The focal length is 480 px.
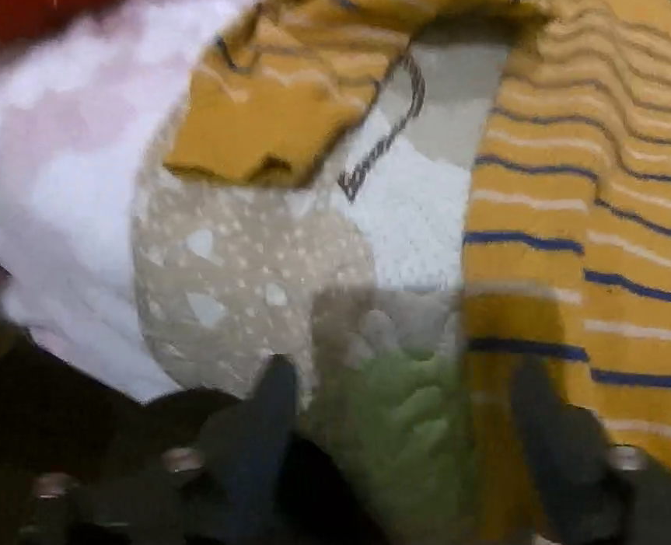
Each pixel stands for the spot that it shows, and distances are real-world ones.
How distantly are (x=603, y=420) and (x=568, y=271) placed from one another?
0.060 m

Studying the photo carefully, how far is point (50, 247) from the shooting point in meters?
0.226

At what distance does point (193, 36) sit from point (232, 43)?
82 mm

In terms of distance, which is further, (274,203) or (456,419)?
(274,203)

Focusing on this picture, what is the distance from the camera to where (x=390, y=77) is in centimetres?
24.8

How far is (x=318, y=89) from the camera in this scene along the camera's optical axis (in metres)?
0.207

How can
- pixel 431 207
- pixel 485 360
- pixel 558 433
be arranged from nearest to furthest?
pixel 558 433 < pixel 485 360 < pixel 431 207

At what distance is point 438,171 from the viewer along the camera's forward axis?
0.209m

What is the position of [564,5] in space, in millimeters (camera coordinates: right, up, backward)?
(159, 192, -274)

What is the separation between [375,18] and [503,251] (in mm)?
161

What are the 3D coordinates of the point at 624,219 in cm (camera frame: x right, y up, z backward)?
(13.2, 2.3, -18.9)

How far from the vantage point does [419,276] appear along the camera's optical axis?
0.610 feet

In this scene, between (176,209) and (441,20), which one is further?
(441,20)

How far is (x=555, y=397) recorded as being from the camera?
0.094 metres

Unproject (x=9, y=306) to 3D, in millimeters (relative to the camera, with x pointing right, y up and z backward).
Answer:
(-260, -31, -314)

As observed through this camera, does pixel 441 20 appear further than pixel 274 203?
Yes

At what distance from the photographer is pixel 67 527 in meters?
0.062

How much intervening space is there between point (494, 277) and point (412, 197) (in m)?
0.054

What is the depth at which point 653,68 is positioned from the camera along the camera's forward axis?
0.862 feet

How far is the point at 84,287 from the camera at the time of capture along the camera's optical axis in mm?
236

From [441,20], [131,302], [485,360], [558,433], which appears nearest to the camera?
[558,433]

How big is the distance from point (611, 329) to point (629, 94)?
182 mm

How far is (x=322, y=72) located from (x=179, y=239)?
0.102m
